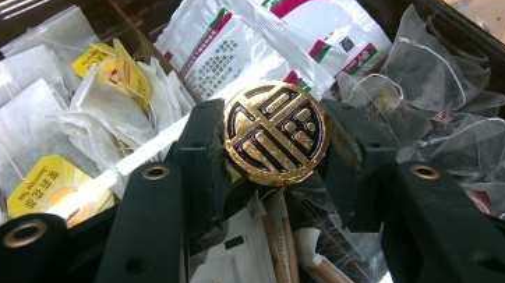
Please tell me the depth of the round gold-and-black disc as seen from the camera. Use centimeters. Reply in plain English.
The round gold-and-black disc lies at roughly 9.4 centimeters from the camera.

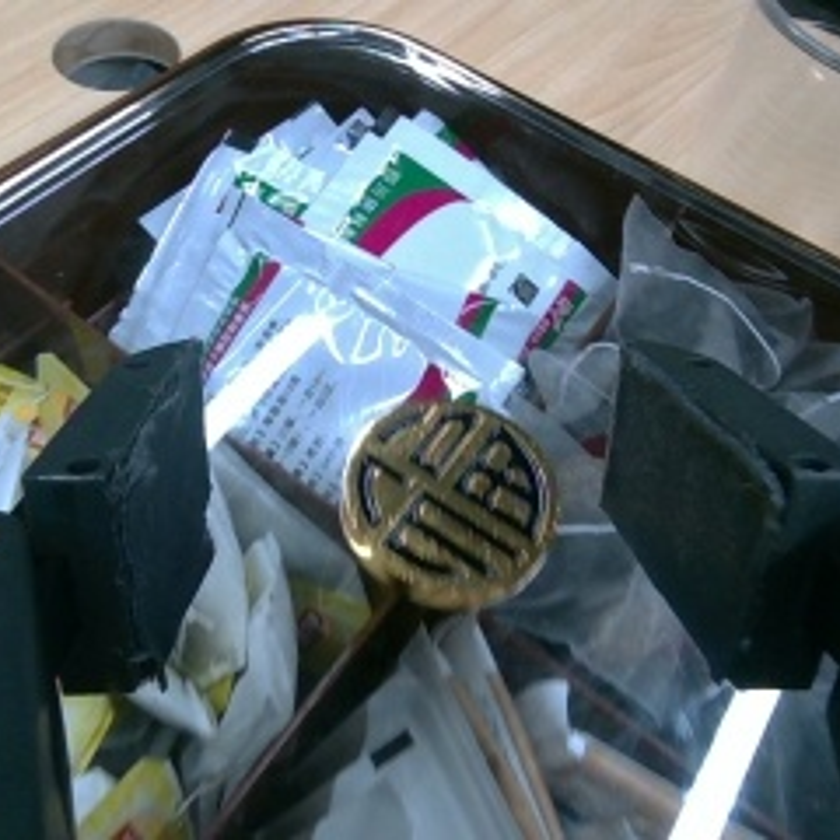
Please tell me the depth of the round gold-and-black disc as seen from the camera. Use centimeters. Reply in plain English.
The round gold-and-black disc lies at roughly 11.5 centimeters from the camera.

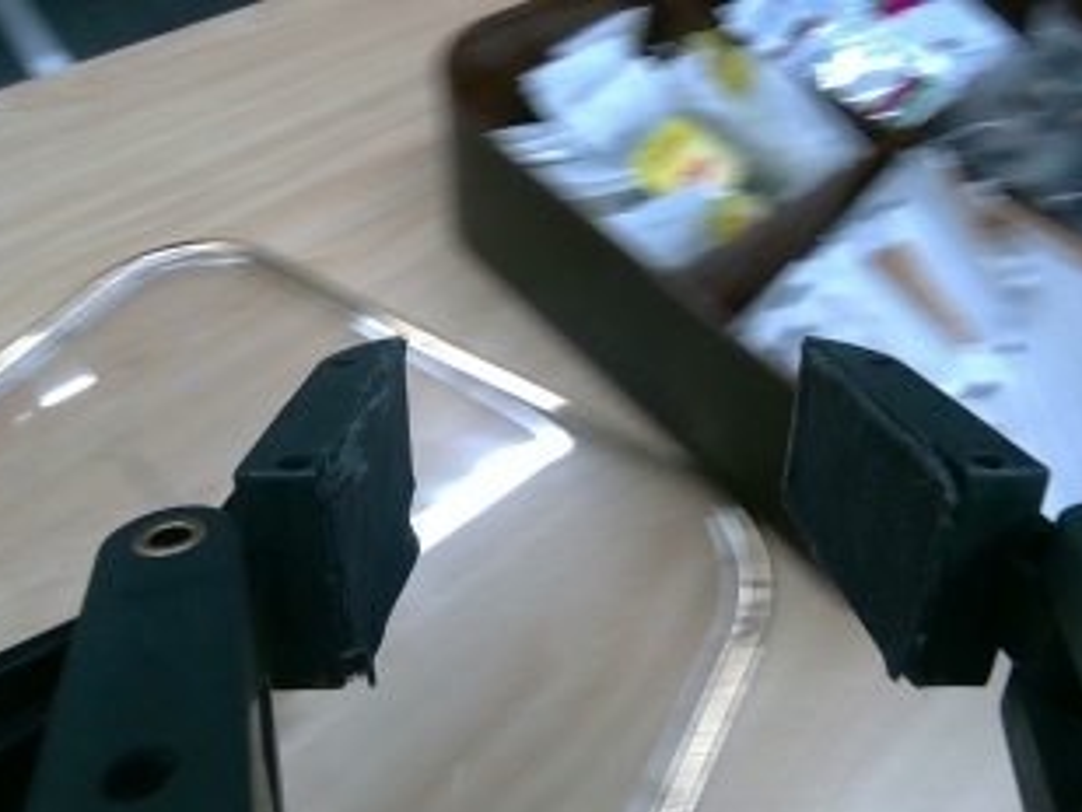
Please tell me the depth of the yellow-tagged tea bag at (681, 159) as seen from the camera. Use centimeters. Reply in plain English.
The yellow-tagged tea bag at (681, 159) lies at roughly 25.5 centimeters from the camera.

